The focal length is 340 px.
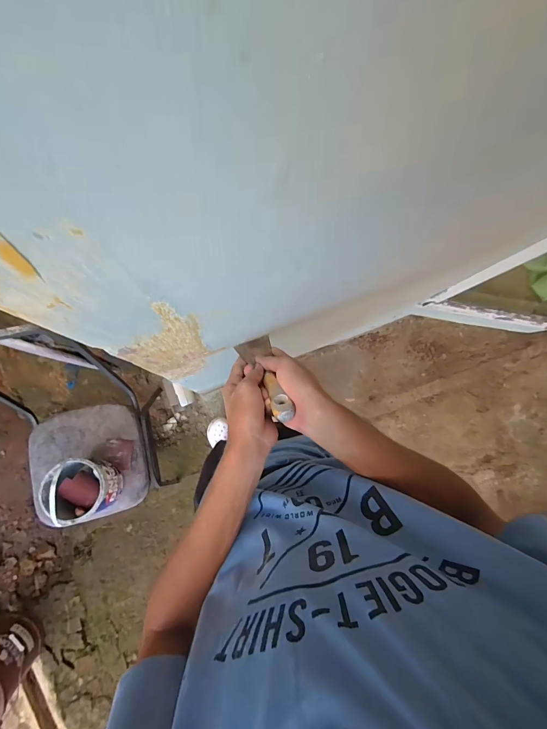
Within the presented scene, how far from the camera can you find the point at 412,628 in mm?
227

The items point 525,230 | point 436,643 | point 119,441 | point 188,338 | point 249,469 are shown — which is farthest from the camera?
point 119,441

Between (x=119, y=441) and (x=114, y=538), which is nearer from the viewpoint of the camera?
(x=119, y=441)

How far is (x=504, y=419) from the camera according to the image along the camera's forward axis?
73.66 inches

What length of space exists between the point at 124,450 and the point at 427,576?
3.858 feet

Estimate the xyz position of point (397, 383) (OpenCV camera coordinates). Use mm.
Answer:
(675, 106, 1871)

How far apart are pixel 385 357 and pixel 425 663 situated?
1.739 meters

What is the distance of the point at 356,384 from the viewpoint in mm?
1823

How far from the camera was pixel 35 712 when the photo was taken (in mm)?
1405

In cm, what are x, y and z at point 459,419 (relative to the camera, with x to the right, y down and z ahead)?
(101.8, 30.5, 187.7)

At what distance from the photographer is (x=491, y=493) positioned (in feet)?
5.995

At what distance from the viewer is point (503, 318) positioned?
1392 millimetres

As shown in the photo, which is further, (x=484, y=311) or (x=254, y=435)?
(x=484, y=311)

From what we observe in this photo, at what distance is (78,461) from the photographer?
1.035m

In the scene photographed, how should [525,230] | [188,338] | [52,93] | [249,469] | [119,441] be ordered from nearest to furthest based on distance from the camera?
[188,338] → [249,469] → [52,93] → [525,230] → [119,441]

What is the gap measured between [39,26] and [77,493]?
3.583ft

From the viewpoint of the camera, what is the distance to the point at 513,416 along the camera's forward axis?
73.91 inches

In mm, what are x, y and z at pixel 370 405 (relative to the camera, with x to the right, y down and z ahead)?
(514, 220, 1808)

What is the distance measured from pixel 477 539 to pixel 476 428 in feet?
6.060

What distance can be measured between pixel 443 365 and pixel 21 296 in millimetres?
2075

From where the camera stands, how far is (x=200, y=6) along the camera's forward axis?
0.556 metres

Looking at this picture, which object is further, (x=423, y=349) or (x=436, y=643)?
(x=423, y=349)

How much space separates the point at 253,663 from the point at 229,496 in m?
0.170
